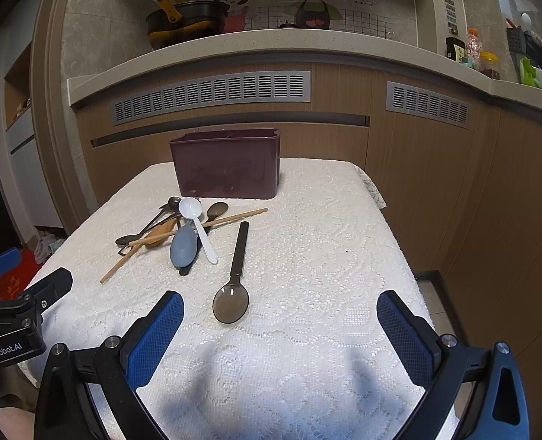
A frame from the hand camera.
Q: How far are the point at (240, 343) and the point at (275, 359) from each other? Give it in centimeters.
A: Somewhere around 3.2 centimeters.
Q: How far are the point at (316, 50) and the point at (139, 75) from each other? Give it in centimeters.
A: Somewhere around 46.5 centimeters.
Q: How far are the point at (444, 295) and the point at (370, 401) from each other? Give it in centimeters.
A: Somewhere around 85.5 centimeters.
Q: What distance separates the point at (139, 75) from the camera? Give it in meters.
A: The camera is 0.461 meters from the point at (139, 75).
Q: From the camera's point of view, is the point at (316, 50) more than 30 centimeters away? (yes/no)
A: yes
